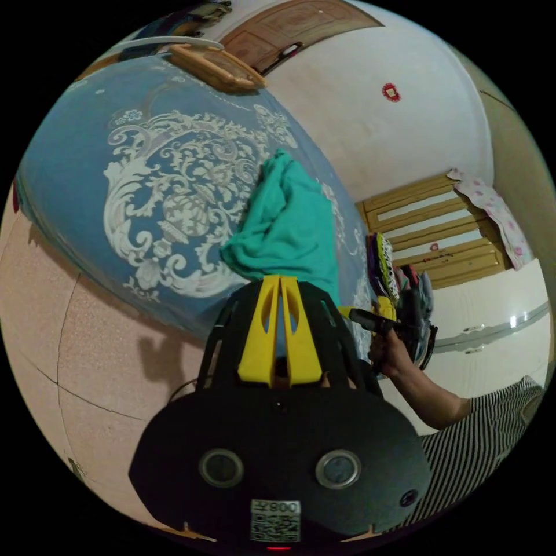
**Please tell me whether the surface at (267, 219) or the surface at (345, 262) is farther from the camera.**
the surface at (345, 262)

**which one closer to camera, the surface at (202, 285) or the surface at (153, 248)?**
the surface at (153, 248)

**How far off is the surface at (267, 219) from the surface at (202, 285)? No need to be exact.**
182 millimetres

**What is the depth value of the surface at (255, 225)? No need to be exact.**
294 millimetres

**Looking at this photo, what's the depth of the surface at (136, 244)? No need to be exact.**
161 millimetres

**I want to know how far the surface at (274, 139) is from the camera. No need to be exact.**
484 millimetres

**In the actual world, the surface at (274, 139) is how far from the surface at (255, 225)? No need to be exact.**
488 millimetres

